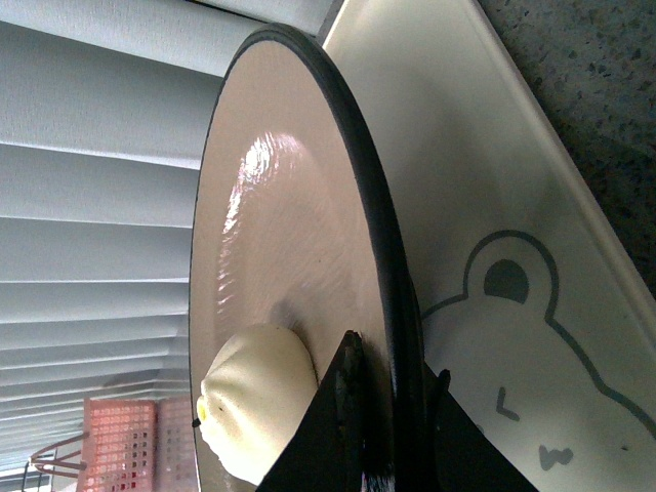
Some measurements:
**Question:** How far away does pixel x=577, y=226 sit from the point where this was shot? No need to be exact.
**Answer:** 10 centimeters.

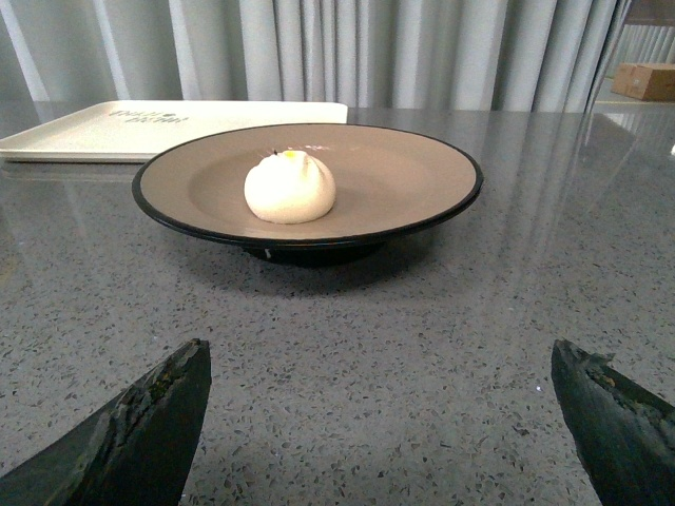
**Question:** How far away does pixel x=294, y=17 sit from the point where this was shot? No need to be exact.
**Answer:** 62 centimeters.

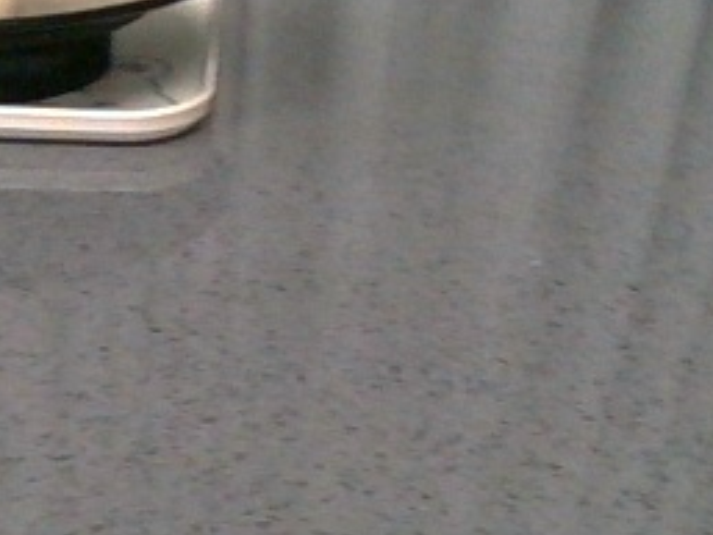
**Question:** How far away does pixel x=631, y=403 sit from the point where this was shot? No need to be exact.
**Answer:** 29 centimeters.

